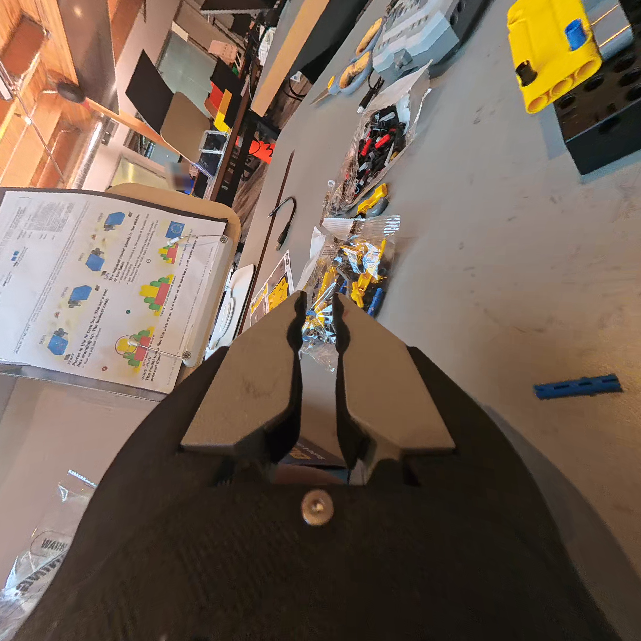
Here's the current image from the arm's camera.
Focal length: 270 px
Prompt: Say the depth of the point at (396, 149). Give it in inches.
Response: 9.2

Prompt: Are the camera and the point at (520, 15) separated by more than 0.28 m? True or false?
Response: False.

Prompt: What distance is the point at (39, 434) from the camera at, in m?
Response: 0.320

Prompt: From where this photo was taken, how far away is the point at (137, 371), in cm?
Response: 39.0

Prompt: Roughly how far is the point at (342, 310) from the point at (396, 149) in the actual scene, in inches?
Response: 7.7

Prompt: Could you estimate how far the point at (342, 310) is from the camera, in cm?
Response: 11.6

